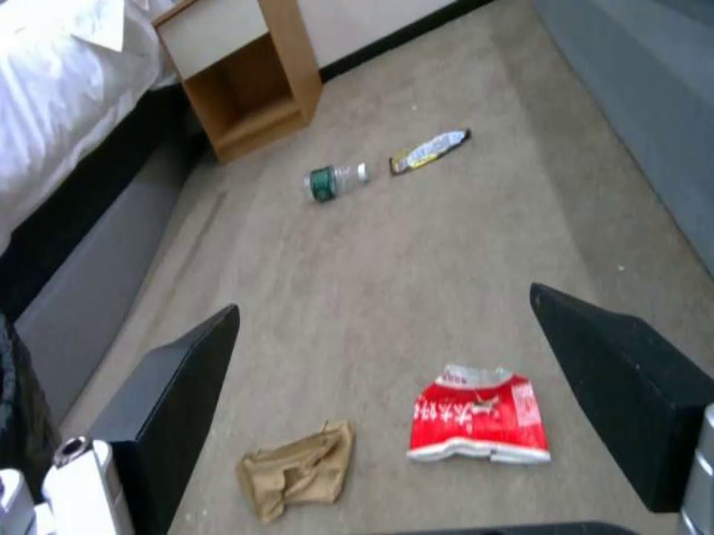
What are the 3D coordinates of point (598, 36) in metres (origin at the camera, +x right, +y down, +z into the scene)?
(0.407, -0.289, 0.620)

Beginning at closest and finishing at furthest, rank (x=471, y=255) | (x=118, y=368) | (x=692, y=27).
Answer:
(x=692, y=27)
(x=471, y=255)
(x=118, y=368)

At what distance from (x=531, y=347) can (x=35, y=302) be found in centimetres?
103.0

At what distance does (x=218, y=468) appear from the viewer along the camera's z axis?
590 millimetres

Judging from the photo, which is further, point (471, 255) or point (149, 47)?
point (149, 47)

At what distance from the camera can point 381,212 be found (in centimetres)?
83.6

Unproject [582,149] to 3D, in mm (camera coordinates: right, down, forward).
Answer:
(426, -162, 694)

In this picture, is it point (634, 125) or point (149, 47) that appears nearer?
point (634, 125)

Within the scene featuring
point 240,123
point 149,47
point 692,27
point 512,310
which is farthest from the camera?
point 240,123

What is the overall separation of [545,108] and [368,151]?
449mm

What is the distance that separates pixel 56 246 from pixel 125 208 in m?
0.238

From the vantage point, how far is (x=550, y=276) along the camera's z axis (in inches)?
21.98

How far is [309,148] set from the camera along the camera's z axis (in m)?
1.222

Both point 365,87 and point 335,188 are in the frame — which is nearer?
point 335,188

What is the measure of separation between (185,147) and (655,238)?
5.329ft

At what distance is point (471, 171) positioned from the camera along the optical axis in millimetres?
794

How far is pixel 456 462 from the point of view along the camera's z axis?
450mm

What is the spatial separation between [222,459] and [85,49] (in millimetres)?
950

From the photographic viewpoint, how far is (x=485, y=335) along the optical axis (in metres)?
0.542

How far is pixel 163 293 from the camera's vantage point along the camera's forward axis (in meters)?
1.022

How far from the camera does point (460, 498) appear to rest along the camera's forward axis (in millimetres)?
425

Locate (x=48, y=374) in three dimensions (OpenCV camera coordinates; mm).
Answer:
(-694, 187, 823)

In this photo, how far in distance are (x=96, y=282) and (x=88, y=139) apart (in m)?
0.289
